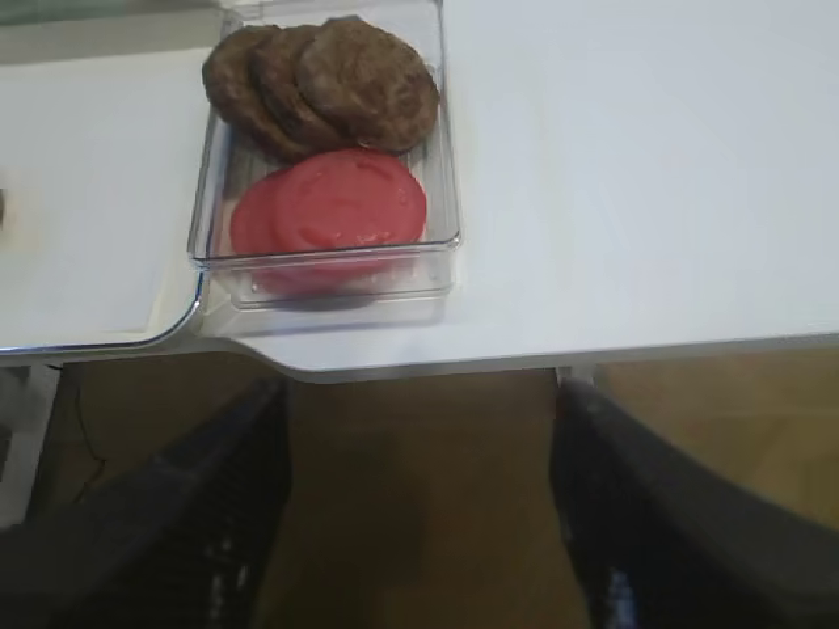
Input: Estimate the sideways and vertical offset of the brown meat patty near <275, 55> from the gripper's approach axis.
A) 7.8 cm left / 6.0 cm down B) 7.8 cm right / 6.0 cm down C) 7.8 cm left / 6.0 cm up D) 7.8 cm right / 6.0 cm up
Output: C)
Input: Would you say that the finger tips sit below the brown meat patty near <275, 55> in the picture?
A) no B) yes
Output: B)
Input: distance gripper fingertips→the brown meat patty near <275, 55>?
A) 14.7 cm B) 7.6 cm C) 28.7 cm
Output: C)
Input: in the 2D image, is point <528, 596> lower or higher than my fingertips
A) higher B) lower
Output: B)
